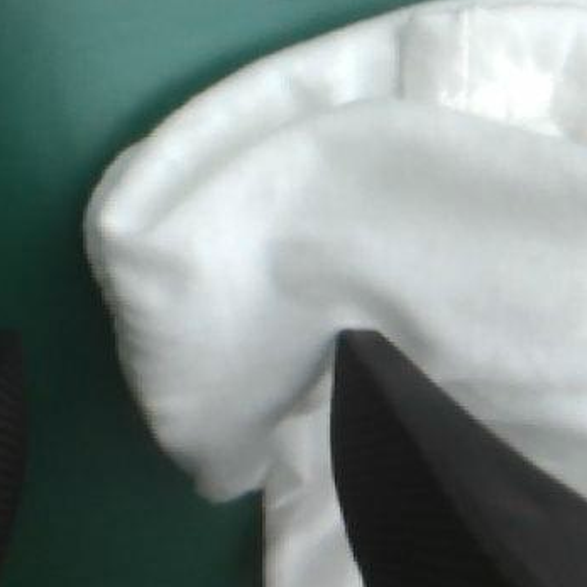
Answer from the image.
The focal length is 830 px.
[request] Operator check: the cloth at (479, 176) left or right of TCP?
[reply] Right, judging by the image.
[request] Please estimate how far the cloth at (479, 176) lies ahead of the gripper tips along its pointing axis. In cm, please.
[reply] 1.9 centimetres ahead.
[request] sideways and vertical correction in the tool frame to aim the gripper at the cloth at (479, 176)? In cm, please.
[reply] Move 4.5 centimetres to the right and 2.5 centimetres up.
